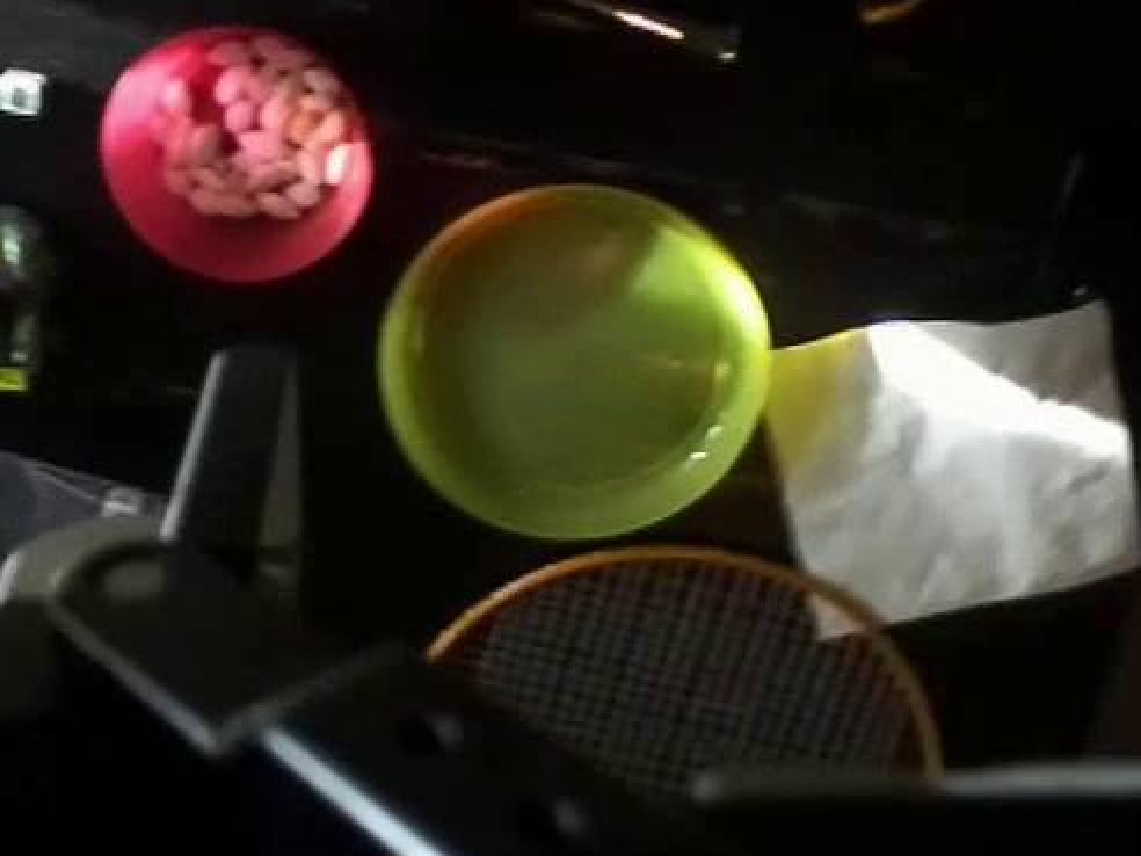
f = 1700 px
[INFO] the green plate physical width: 18.4 centimeters
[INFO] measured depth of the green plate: 81.1 centimeters
